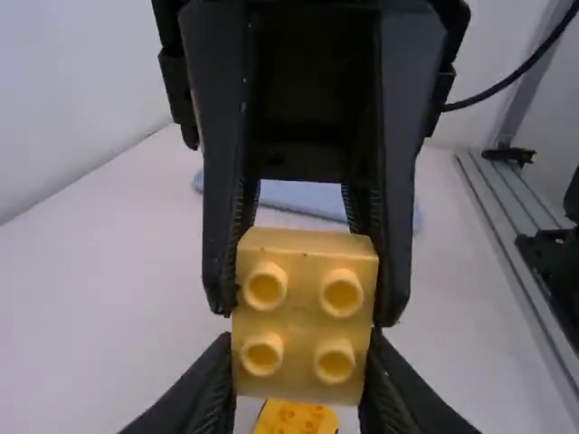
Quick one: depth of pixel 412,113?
Around 0.083 m.
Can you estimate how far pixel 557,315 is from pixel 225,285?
Around 0.474 m.
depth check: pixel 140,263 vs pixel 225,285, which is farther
Pixel 140,263.
